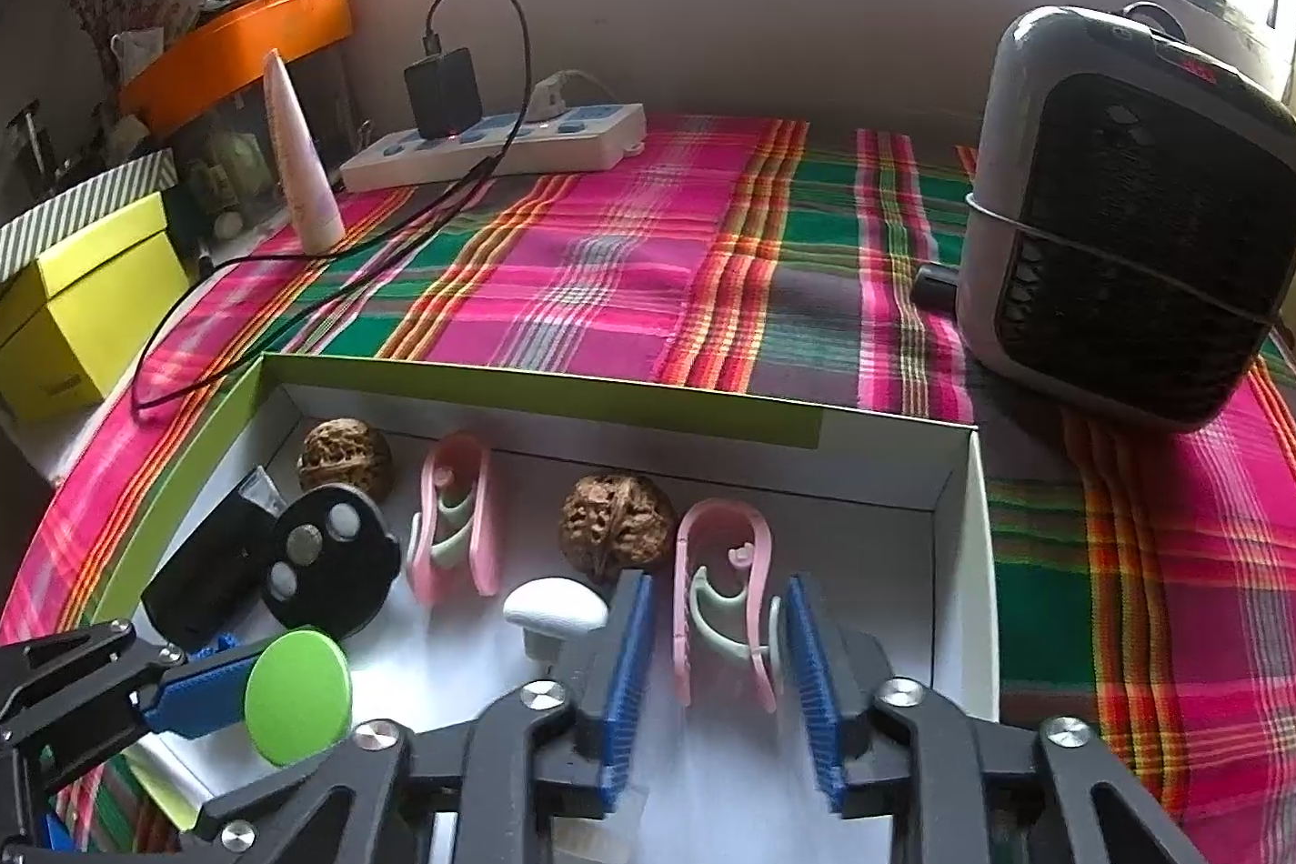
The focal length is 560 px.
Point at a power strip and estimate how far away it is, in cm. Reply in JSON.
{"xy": [589, 138], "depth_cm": 30.0}
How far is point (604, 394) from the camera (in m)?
0.138
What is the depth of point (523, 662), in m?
0.124
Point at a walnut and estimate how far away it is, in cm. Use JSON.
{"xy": [619, 520], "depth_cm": 12.3}
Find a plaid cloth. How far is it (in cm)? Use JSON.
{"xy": [736, 274], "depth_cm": 22.1}
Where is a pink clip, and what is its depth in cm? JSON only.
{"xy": [457, 487], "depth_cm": 14.0}
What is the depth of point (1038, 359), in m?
0.159
